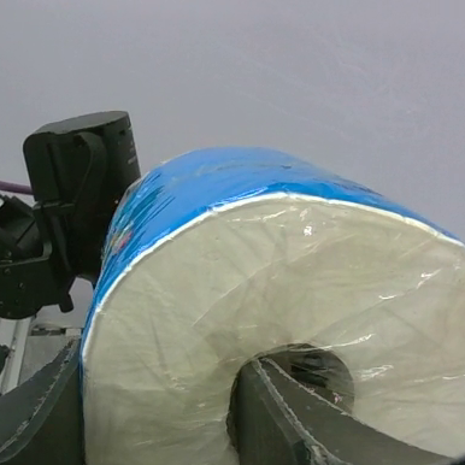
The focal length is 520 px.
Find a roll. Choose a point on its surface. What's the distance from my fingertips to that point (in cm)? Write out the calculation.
Where the fingertips would meet: at (163, 351), depth ≈ 14.9 cm
Roll: at (264, 259), depth ≈ 11.2 cm
Ahead = object depth - fingertip depth = 11.2 - 14.9 = -3.7 cm
Right of the fingertips ≈ 2.2 cm
Down from the fingertips ≈ -2.4 cm
Total distance = √(ahead² + right² + down²) = √((-3.7)² + 2.2² + (-2.4)²) = 4.9 cm
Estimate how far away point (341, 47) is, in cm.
64.9
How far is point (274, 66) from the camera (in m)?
0.650
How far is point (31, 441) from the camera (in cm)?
8.2
